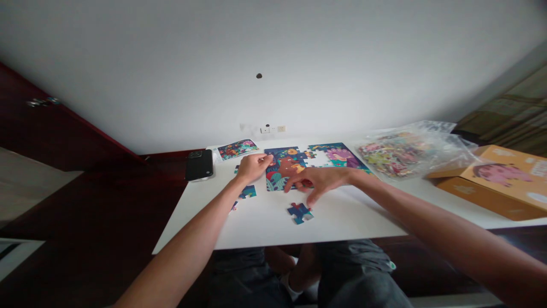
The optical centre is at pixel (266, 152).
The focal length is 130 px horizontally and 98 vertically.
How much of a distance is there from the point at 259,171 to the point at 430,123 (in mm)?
543

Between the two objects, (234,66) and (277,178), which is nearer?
(277,178)

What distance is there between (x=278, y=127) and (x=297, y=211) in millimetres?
1187

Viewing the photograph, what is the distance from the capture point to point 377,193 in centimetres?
25.9

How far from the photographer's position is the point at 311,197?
0.967 ft

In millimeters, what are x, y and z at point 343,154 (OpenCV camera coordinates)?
(268, 7, 460)

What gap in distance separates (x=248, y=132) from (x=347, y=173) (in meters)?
1.251

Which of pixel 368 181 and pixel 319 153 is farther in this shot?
pixel 319 153

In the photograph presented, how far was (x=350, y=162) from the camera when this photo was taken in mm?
424

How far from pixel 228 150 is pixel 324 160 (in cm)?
37.4

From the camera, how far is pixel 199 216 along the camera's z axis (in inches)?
10.96

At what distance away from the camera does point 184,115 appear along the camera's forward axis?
5.535 ft

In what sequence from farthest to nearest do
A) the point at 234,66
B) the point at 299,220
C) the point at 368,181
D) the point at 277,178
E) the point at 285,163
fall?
the point at 234,66, the point at 285,163, the point at 277,178, the point at 299,220, the point at 368,181

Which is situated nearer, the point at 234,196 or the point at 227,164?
the point at 234,196

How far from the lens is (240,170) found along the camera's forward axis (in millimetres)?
378

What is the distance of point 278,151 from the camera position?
1.673 feet

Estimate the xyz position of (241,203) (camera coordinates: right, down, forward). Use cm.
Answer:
(-6.4, 17.4, 34.5)

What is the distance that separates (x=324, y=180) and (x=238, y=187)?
20.6cm

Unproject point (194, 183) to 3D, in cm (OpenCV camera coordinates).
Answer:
(-23.0, 12.8, 42.2)

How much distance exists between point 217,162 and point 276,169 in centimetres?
22.5

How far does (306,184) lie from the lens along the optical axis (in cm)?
35.4

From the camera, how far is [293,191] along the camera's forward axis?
0.359 m

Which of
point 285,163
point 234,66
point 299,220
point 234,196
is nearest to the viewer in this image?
point 299,220
